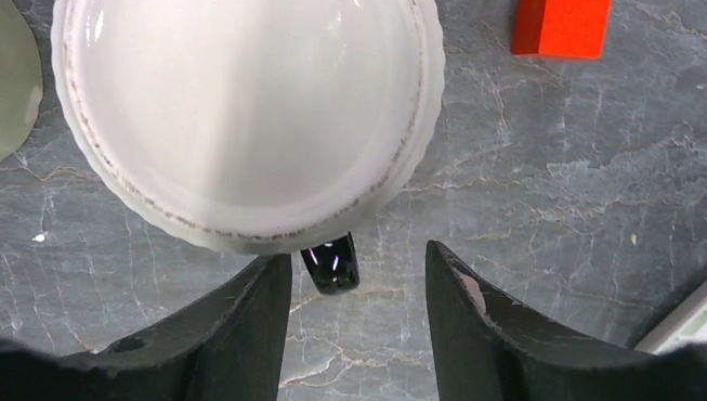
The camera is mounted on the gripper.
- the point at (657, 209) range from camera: 22 centimeters
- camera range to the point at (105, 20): 9 centimeters
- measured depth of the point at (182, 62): 9 centimeters
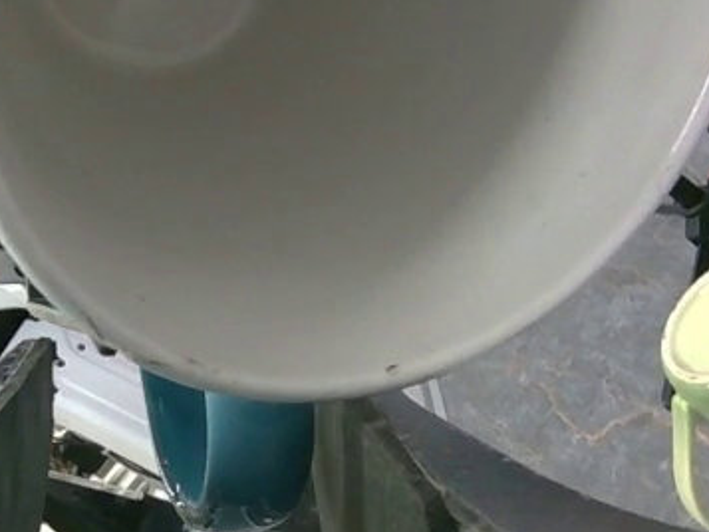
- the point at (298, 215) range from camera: 11 centimeters
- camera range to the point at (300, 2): 13 centimeters
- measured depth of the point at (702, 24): 9 centimeters
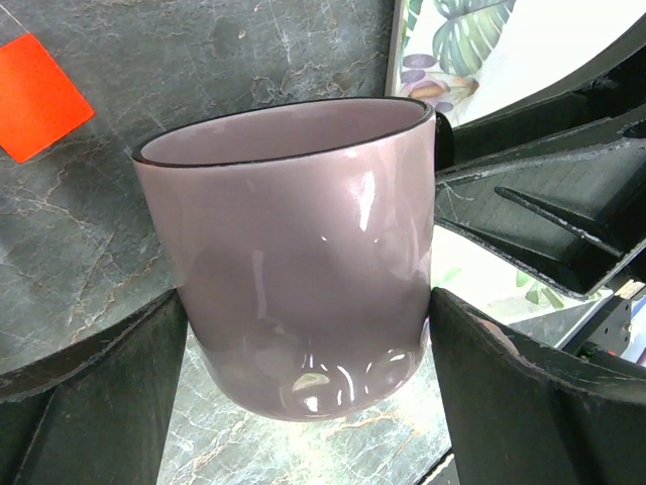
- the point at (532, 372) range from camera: 8 centimeters
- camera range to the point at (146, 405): 11 centimeters
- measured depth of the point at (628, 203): 16 centimeters
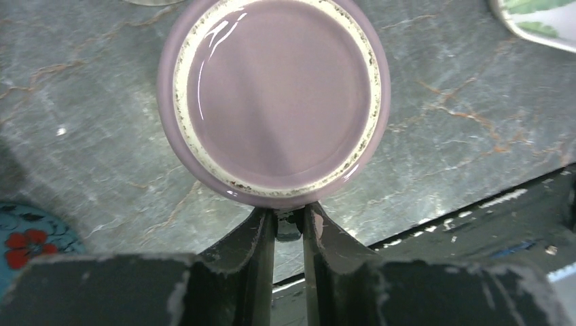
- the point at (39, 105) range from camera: 16 centimeters
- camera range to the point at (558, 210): 27 centimeters
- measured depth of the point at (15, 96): 16 centimeters
